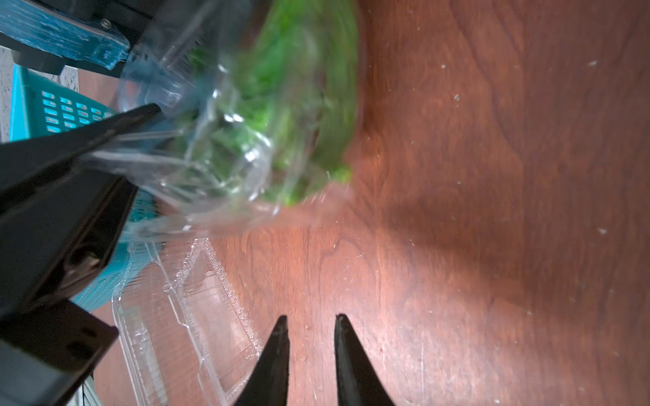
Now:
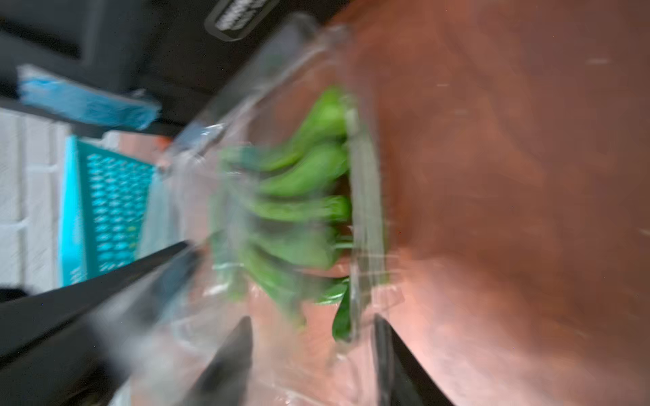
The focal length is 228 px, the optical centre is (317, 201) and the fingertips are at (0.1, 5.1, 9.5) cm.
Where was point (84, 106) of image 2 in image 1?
[36, 27]
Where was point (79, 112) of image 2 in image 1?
[30, 34]
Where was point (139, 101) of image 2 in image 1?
[106, 34]
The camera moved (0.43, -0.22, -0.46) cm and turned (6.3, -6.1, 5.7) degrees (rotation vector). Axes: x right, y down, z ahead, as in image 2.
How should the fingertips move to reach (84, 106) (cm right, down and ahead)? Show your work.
Match in image 1: (36, 27)
Lens distortion: small
Without the rotation = (36, 27) rotated by (-6.3, 6.1, -5.7) degrees = (93, 102)
Disparity in x = 93 - 84 = 9 px, too small to triangulate
Depth by eye: about 16.0 cm
Right of the camera: about -16.4 cm
Down from the camera: about -6.2 cm
From the fingertips = (right, down, depth) - fingertips = (-16.4, -6.2, 16.0) - (0.1, 5.1, 9.5) = (-16.5, -11.3, 6.5) cm
Is that point where the fingertips would close? no
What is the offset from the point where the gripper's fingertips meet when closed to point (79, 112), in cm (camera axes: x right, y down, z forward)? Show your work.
Match in image 1: (30, 34)
Lens distortion: small
Without the rotation = (30, 34) rotated by (-6.3, 6.1, -5.7) degrees = (88, 108)
Disparity in x = 88 - 79 = 9 px, too small to triangulate
Depth by eye: about 16.5 cm
Right of the camera: about -17.3 cm
Down from the camera: about -6.0 cm
From the fingertips = (right, down, depth) - fingertips = (-17.3, -6.0, 16.5) - (0.1, 5.1, 9.5) = (-17.4, -11.1, 7.0) cm
Is that point where the fingertips would close? no
